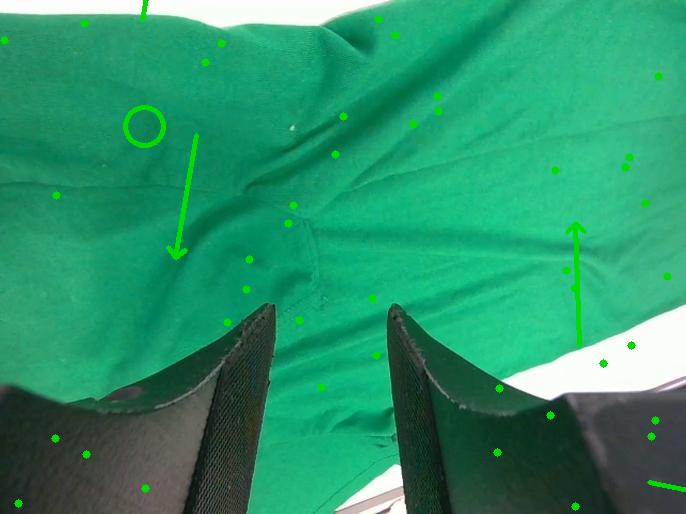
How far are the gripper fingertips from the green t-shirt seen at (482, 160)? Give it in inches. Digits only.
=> 5.5
